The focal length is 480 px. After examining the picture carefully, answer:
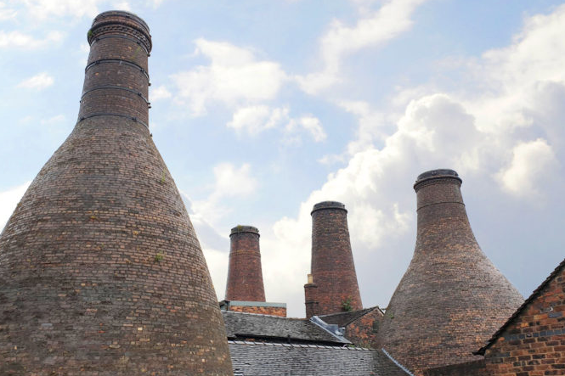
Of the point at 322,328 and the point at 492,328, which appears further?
the point at 322,328

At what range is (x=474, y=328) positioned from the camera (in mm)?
17060

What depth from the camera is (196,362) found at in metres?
8.75

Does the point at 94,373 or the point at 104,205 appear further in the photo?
the point at 104,205

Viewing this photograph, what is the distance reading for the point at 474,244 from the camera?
2003 centimetres

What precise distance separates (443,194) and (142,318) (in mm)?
16024

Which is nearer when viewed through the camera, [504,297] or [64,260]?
[64,260]

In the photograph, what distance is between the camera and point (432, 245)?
20275 millimetres

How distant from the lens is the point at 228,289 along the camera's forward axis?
3001 centimetres

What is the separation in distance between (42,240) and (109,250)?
4.31ft

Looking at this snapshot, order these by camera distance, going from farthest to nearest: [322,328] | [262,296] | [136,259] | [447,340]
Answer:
[262,296], [322,328], [447,340], [136,259]

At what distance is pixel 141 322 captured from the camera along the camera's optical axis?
8487 mm

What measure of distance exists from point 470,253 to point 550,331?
11.5 meters

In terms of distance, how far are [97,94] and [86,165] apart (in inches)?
116

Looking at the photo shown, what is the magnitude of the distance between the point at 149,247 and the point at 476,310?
13.1 metres

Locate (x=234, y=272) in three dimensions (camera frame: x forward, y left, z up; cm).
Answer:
(3015, 304, -535)

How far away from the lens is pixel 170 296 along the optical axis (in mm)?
9088

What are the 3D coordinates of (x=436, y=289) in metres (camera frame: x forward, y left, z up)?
(18.63, -6.02, -3.99)

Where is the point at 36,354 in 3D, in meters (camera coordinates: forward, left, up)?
(7.75, 3.96, -2.69)

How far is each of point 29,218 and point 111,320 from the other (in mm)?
3062

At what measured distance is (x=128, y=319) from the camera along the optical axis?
331 inches

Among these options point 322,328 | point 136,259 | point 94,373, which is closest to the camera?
point 94,373

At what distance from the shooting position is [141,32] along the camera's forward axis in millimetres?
14143
